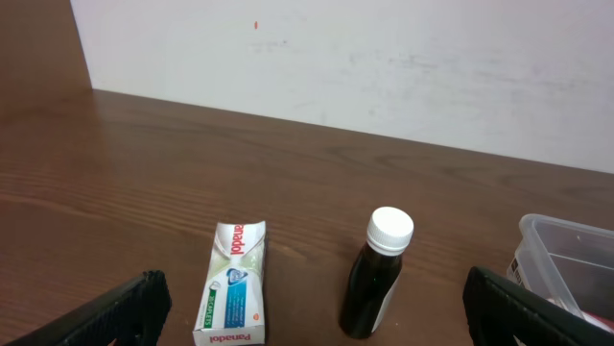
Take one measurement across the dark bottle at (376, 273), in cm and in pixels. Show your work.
Physical size ≈ 3.2 cm
Opposite edges: (354, 265), (396, 281)
Size in pixels = sqrt((396 - 354)^2 + (281 - 265)^2) = 45 px
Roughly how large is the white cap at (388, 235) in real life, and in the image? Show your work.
Physical size ≈ 3.5 cm
Opposite edges: (382, 254), (397, 208)
Size in pixels = sqrt((397 - 382)^2 + (254 - 208)^2) = 48 px
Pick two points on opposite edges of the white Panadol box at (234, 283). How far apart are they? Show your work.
Physical size ≈ 4.6 cm
Opposite edges: (205, 283), (261, 283)
Size in pixels = 261 - 205 = 56 px
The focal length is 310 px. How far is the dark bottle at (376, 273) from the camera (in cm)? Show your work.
Distance = focal length * physical size / size in pixels = 310 * 3.2 / 45 = 22.0 cm
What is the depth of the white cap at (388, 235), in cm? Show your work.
Distance = focal length * physical size / size in pixels = 310 * 3.5 / 48 = 22.6 cm
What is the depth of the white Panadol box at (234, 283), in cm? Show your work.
Distance = focal length * physical size / size in pixels = 310 * 4.6 / 56 = 25.5 cm
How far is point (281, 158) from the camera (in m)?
0.510
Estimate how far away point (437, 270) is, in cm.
33.4
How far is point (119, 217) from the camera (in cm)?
35.3
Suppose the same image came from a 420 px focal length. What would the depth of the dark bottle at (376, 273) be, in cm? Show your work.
Distance = focal length * physical size / size in pixels = 420 * 3.2 / 45 = 29.9 cm
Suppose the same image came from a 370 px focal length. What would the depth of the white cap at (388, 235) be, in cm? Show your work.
Distance = focal length * physical size / size in pixels = 370 * 3.5 / 48 = 27.0 cm
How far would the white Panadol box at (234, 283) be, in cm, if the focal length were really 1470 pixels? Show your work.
Distance = focal length * physical size / size in pixels = 1470 * 4.6 / 56 = 120.7 cm
